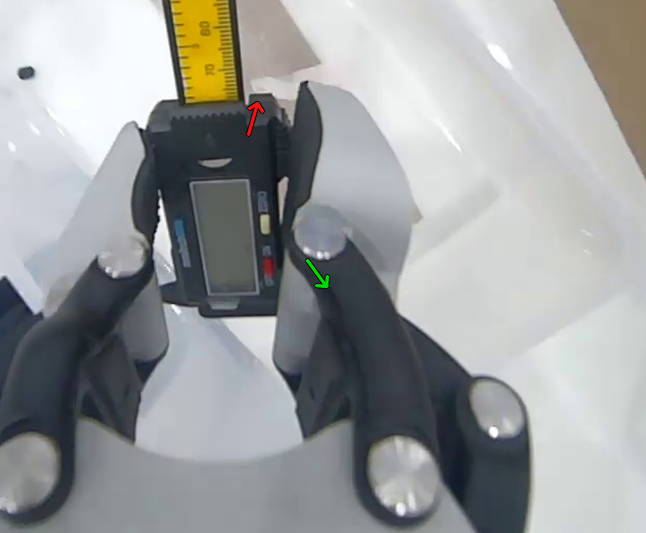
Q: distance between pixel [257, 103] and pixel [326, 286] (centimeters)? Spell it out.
Five centimetres
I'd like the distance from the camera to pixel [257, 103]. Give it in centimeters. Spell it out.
Twelve centimetres
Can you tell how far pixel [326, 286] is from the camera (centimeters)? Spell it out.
Eight centimetres
